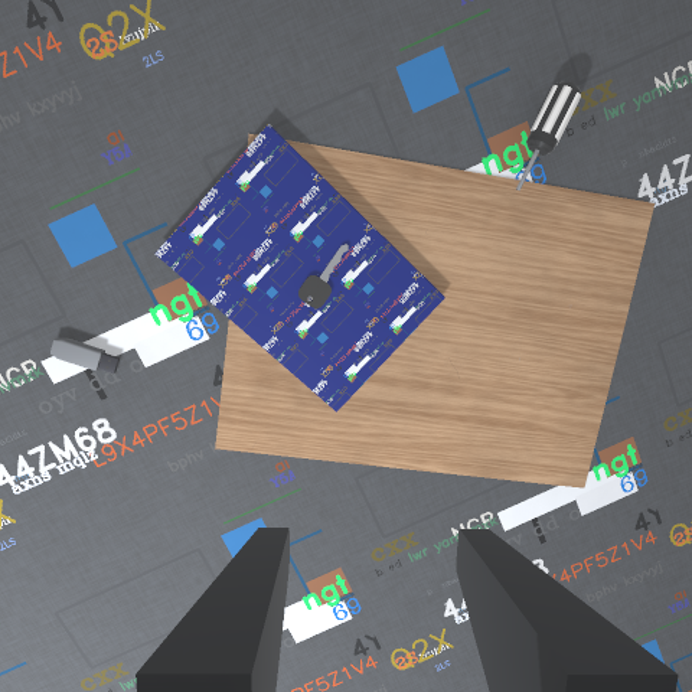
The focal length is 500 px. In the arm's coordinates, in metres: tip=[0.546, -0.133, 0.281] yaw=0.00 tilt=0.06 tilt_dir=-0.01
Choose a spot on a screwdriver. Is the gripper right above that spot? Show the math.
Screwdriver: at (551, 121)
Going straight down, the gripper lands at: (326, 339)
Gap right in the picture ≈ 0.154 m
Gap up in the picture ≈ 0.157 m
Picture right, in the arm's axes = (cos(yaw), sin(yaw)) = (cos(0.00), sin(0.00)) = (1.000, 0.000)
Picture up, in the arm's axes = (-sin(yaw), cos(yaw)) = (0.000, 1.000)
Move = gap right × picture right + gap up × picture up = 0.154 × (1.000, 0.000) + 0.157 × (0.000, 1.000) = (0.154, 0.157) m
New position = tip + move = (0.546, -0.133) + (0.154, 0.157) = (0.700, 0.024) m
Distance to move = √(0.154² + 0.157²) = 0.220 m
Lined up (within 0.02 m)? 0.220 ≥ 0.02, so no
